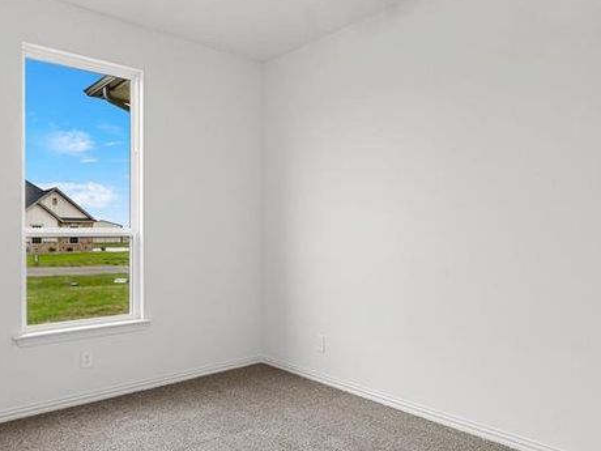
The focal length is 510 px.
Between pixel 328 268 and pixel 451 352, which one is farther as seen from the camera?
pixel 328 268

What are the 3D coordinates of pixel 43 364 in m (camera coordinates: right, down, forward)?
(-1.66, 0.90, 3.34)

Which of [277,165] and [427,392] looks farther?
[277,165]

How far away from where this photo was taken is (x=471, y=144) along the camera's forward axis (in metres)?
2.95

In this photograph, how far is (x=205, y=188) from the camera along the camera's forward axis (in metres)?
4.16

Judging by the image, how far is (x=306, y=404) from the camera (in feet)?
11.2

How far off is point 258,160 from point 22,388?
2458mm

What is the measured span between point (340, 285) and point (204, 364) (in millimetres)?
1303

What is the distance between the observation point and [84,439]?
2878 mm

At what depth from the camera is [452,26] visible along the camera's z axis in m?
3.06

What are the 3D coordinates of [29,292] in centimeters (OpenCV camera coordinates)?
(-177, 44, 339)

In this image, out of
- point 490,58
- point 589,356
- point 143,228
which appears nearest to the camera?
point 589,356

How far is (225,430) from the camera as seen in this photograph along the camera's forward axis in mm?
2992

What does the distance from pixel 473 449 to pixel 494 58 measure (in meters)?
2.14

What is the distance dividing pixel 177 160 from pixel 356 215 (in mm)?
1446

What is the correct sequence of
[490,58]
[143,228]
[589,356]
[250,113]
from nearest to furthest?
[589,356] < [490,58] < [143,228] < [250,113]

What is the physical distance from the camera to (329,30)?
12.7ft

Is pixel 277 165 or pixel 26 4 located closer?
pixel 26 4

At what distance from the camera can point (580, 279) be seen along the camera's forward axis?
246cm

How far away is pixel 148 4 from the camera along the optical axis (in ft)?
11.3

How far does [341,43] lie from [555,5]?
1.59 meters

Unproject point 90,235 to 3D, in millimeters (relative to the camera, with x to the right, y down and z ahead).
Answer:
(-1477, 77, 3659)

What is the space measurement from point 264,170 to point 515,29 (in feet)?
7.76
